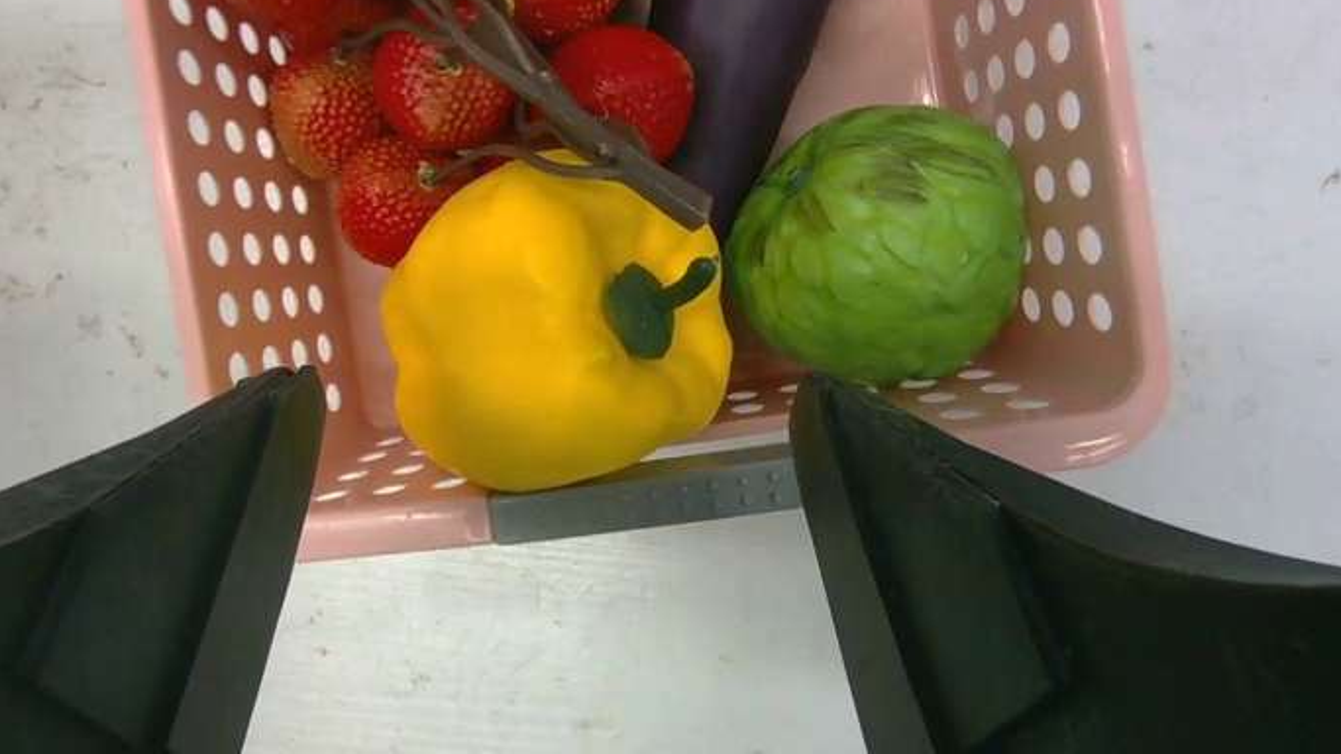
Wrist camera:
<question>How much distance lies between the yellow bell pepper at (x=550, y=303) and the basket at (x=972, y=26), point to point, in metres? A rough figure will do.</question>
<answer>~0.14 m</answer>
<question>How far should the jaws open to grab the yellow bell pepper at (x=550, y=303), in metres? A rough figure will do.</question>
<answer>Approximately 0.08 m.</answer>
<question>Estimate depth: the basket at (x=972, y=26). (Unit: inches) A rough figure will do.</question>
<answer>That's 9 in.</answer>
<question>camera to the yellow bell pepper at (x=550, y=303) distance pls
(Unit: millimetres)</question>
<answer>It's 167 mm away.</answer>
